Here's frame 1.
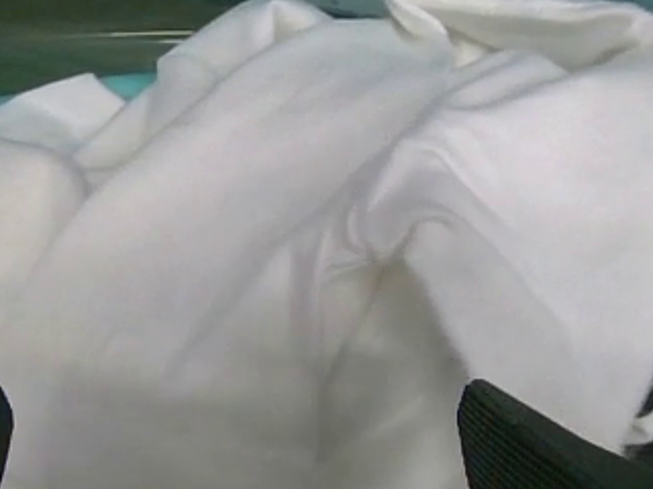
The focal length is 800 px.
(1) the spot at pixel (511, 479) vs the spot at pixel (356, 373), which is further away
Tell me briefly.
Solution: Looks like the spot at pixel (356, 373).
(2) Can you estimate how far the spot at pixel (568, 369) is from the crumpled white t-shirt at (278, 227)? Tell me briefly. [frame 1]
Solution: I get 6.5 cm.
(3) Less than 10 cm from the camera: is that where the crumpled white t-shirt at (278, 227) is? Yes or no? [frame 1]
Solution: no
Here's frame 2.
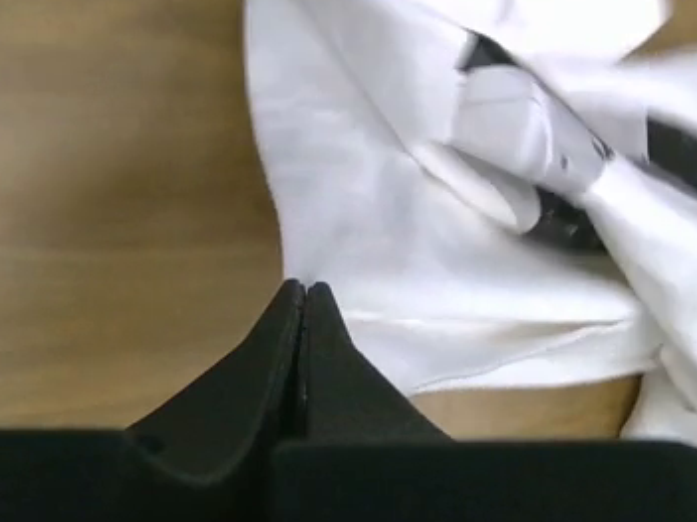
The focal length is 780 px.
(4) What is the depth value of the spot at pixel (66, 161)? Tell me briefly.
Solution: That's 28.6 cm.
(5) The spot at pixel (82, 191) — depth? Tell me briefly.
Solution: Its depth is about 28.8 cm.
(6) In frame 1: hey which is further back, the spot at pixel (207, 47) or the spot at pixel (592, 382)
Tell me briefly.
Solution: That's the spot at pixel (207, 47).
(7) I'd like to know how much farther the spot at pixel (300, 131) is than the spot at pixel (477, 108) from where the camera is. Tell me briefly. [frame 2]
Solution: It's 5.3 cm deeper.
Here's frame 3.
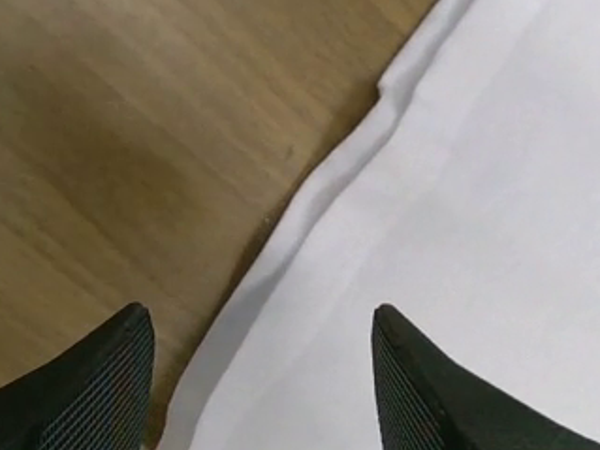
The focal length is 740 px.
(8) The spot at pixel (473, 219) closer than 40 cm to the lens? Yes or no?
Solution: yes
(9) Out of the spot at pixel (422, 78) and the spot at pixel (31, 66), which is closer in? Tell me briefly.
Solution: The spot at pixel (31, 66) is closer.
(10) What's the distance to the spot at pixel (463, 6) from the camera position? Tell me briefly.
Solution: It's roughly 21.8 cm from the lens.
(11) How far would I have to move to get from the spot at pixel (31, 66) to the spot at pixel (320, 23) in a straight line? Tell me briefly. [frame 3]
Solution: About 7.9 cm apart.
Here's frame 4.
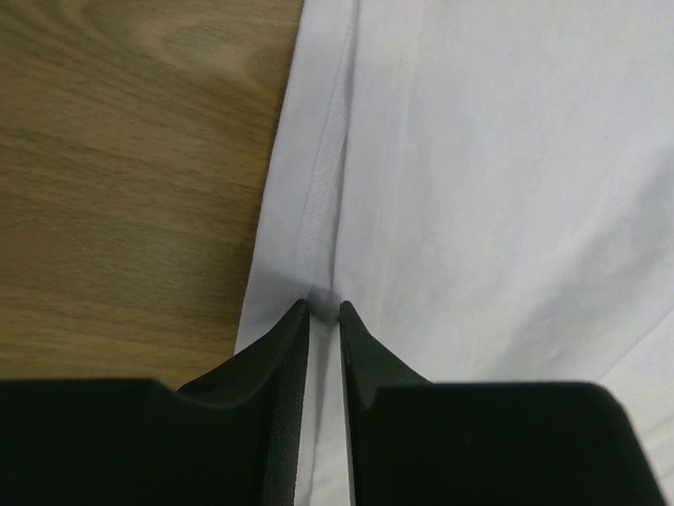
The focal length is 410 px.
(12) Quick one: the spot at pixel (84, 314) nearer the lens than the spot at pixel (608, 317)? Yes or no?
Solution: yes
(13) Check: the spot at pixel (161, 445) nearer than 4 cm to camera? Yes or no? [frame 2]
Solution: no
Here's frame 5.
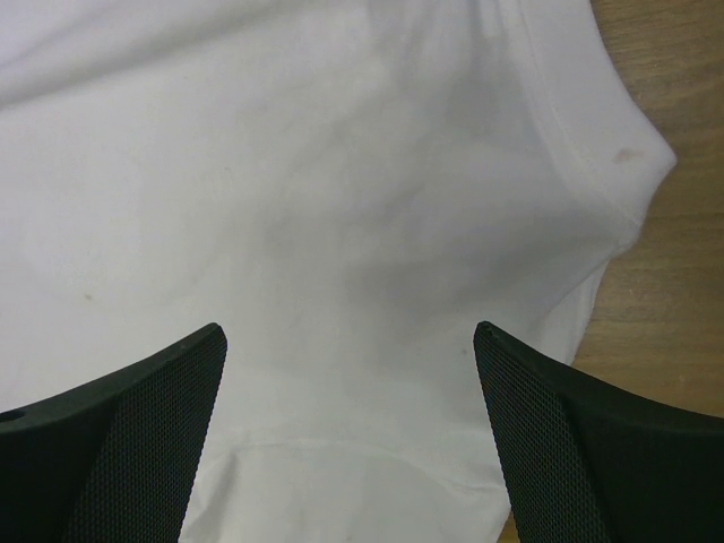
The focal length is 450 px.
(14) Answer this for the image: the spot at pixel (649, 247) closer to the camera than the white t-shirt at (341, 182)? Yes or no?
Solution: yes
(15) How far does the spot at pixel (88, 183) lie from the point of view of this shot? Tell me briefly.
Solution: Roughly 24.1 cm from the viewpoint.
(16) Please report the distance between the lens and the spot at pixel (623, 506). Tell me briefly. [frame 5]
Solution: Depth: 6.5 cm.
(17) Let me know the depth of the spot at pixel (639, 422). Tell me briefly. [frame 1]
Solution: Around 17.8 cm.
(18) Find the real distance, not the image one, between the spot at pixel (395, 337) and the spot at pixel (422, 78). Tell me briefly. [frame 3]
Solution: About 11.3 cm.
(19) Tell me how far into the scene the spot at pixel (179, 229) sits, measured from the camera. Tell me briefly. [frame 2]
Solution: I'd say 30.3 cm.
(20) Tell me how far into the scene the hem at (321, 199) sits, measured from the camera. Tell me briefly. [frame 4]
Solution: Depth: 14.2 cm.
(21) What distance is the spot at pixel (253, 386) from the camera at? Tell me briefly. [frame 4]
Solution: Its depth is about 7.5 cm.
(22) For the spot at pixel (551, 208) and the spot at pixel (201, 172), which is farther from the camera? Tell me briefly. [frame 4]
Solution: The spot at pixel (551, 208).
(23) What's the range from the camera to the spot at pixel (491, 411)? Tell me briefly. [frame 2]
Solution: It's roughly 35.5 cm from the lens.
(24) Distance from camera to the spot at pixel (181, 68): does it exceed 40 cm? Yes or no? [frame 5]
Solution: no
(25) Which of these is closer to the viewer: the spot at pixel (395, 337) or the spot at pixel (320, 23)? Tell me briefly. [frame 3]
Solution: I'd say the spot at pixel (395, 337).
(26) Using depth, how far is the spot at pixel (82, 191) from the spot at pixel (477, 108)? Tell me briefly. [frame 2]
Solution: I'd say 15.2 cm.
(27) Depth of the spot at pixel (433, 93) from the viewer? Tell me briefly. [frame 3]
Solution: Around 21.8 cm.
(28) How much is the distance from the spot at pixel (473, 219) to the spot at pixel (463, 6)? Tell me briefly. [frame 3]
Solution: I'd say 6.4 cm.
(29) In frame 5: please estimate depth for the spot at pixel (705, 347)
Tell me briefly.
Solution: About 17.4 cm from the camera.
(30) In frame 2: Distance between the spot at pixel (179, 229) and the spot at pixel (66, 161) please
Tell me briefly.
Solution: approx 4.9 cm
